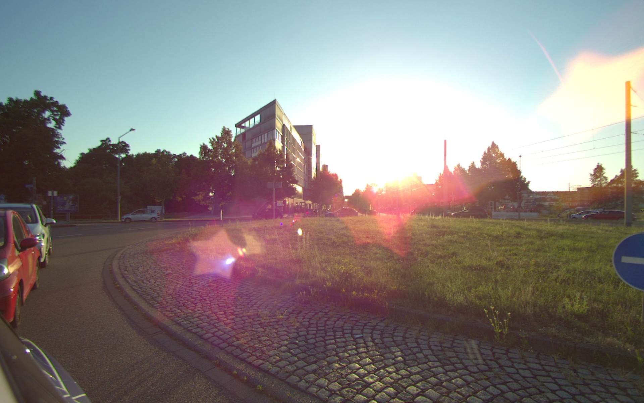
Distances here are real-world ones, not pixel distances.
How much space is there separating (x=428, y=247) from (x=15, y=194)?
50467mm

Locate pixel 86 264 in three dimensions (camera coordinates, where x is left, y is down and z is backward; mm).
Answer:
(5896, 1594, -8570)

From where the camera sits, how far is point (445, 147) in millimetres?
36916

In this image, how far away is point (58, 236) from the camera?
18.4 m

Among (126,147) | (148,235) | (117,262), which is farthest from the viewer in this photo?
(126,147)

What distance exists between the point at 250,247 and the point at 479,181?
226 ft

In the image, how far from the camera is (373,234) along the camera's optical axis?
1268 cm

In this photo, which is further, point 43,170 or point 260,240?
point 43,170

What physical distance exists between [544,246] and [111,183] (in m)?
61.5

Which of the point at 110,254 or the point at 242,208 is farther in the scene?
the point at 242,208

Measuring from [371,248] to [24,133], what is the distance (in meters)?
45.7

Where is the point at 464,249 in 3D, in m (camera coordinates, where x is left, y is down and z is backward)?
(-3.95, 1.27, -8.97)

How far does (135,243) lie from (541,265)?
44.4 ft

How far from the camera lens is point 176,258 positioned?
8.83 m

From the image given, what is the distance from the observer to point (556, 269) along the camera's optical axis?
19.9 ft

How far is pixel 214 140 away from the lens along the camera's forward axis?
49.7m

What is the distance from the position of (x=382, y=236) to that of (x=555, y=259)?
19.4 feet

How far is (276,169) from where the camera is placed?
54.6 metres

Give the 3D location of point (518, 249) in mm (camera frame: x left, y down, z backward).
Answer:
(-5227, 1236, -8668)

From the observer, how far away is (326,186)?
78.1 m

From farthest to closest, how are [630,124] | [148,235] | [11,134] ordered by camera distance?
[11,134]
[630,124]
[148,235]

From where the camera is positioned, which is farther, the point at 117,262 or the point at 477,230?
the point at 477,230

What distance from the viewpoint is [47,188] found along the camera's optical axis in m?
42.5
